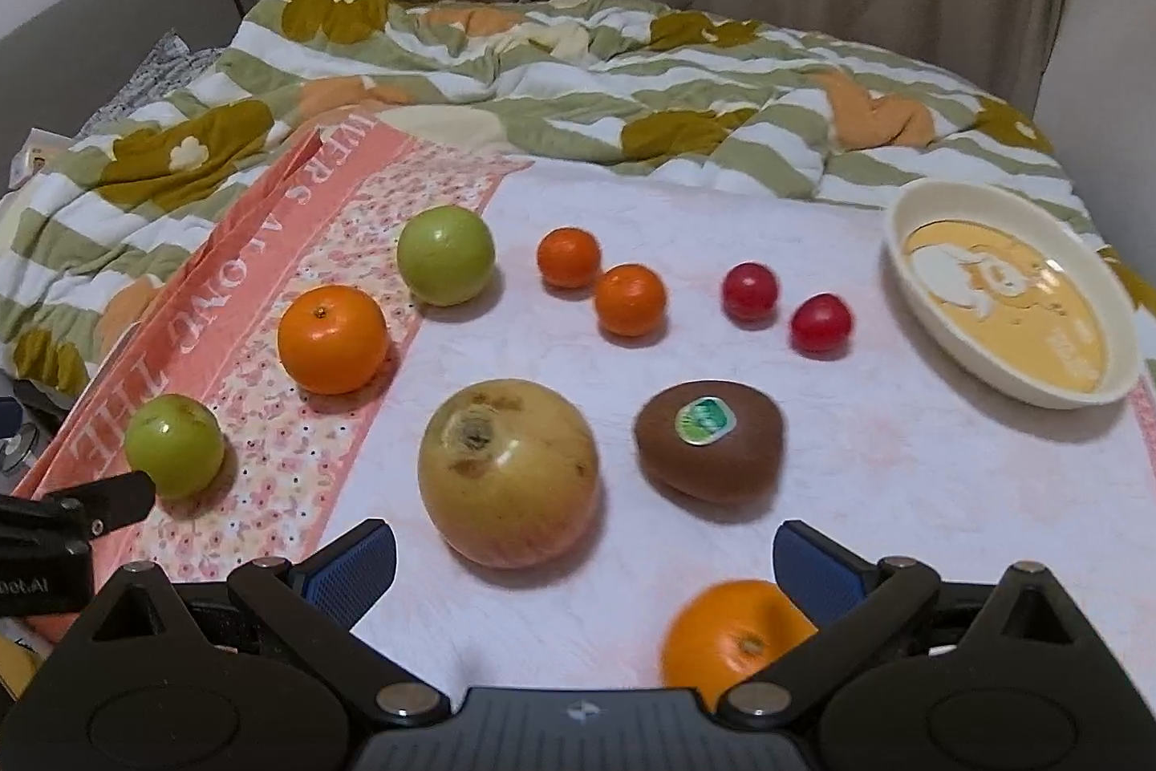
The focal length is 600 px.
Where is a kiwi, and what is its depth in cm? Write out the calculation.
Location: (713, 438)
Endpoints: (634, 424), (782, 454)
Apparent span = sqrt((782 - 634)**2 + (454 - 424)**2) = 151 px
Real span ~ 6.1 cm
Distance from the camera = focal length * real span / apparent span = 600 * 6.1 / 151 = 24.2 cm
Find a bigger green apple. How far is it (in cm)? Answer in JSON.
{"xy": [445, 253], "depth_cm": 29.9}
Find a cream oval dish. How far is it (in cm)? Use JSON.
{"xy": [1012, 294], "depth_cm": 31.5}
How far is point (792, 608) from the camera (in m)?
0.177
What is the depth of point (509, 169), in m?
0.435
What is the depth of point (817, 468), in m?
0.256
